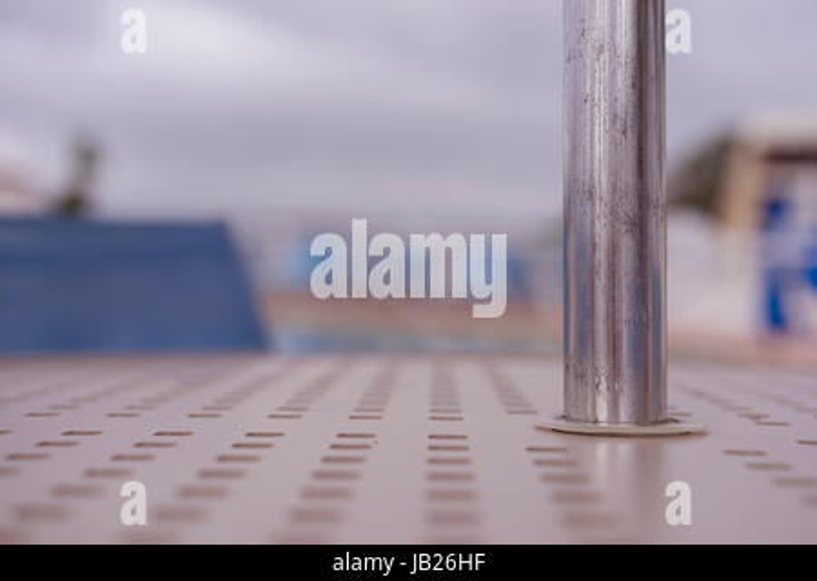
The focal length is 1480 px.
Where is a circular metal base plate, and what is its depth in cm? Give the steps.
Position in the image: (621, 427)
Edge pixels: (536, 425), (705, 429)
Size in the image = √((705 − 536)² + (429 − 425)²) = 169 px
Real size ≈ 6.5 cm
Depth = focal length × real size ÷ size in the image = 1480 × 6.5 ÷ 169 = 56.9 cm
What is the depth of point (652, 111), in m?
0.566
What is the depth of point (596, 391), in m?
0.567
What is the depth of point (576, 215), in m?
0.571
